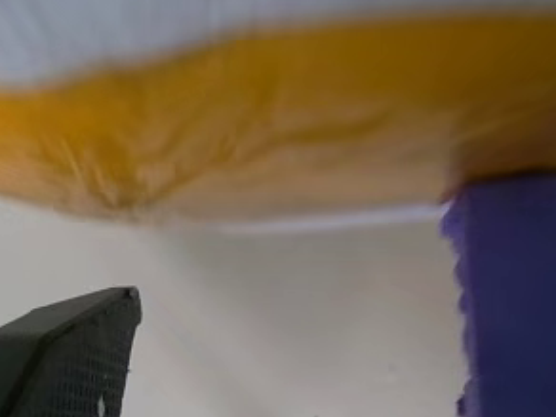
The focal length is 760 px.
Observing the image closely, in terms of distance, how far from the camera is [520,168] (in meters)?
0.067

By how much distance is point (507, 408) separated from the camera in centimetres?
7.8

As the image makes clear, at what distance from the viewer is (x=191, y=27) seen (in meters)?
0.058

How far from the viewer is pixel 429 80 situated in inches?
2.26

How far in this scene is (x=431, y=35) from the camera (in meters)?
0.052

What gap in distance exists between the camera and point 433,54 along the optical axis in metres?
0.054

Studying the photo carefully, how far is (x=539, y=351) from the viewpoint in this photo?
0.078 m

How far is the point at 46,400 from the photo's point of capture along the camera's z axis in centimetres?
7.5

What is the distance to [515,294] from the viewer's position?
0.078m
